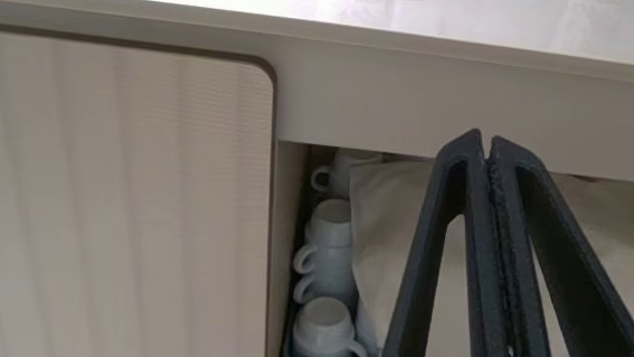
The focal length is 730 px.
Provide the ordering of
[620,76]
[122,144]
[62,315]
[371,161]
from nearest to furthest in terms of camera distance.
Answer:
[620,76]
[122,144]
[62,315]
[371,161]

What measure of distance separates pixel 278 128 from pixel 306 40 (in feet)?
0.262

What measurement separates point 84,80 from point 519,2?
354mm

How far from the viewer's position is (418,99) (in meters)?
0.563

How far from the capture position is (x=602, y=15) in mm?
610

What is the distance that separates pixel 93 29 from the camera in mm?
555

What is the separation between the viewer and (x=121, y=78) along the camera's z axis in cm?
56.7

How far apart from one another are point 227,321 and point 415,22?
1.072 feet

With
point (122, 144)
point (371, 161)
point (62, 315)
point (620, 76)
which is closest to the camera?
point (620, 76)

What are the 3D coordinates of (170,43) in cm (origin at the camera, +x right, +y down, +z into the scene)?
(-10.3, -9.8, 55.3)

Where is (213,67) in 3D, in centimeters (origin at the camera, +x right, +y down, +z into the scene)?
(-7.3, -8.1, 55.4)

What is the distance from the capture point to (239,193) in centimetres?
61.4

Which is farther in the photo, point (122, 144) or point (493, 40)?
point (122, 144)

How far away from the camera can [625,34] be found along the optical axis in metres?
0.578

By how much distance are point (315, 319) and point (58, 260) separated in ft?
1.018

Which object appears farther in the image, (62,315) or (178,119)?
(62,315)

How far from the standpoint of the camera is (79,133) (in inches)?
23.50

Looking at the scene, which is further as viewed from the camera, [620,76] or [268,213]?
[268,213]

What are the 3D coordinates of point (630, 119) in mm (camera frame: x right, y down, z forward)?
(246, -48, 550)

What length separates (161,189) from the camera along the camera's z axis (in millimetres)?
620

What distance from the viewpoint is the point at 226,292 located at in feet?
2.215

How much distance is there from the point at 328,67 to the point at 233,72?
69mm

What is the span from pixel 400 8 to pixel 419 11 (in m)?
0.016
